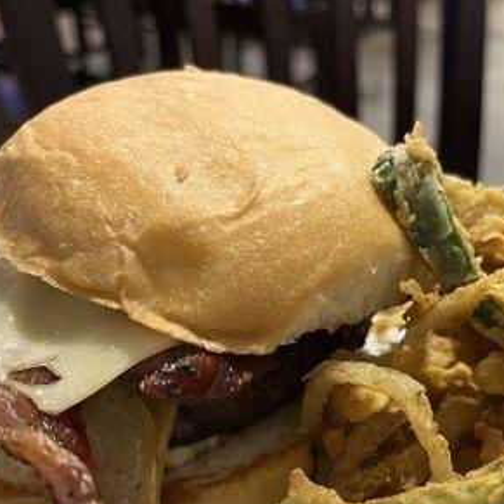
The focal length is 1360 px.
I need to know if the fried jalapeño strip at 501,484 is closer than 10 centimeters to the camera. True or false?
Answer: false
